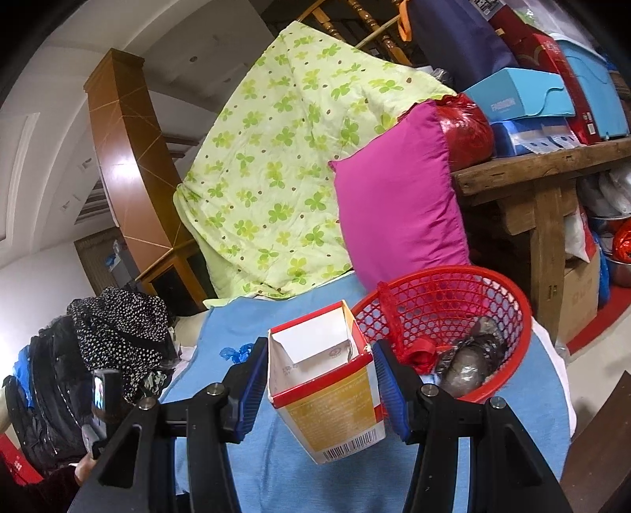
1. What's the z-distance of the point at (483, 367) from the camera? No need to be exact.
roughly 19 centimeters
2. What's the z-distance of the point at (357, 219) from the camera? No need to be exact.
roughly 49 centimeters
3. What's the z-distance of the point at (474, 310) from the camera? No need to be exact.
roughly 30 centimeters
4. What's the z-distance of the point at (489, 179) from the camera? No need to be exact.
roughly 31 centimeters
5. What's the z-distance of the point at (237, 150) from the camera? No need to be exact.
roughly 110 centimeters
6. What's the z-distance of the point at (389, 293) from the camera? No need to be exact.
roughly 34 centimeters
